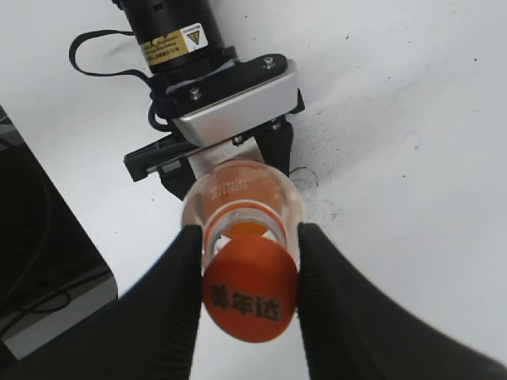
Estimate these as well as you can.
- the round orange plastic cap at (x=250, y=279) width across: 26 mm
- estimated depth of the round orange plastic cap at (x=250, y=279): 105 mm
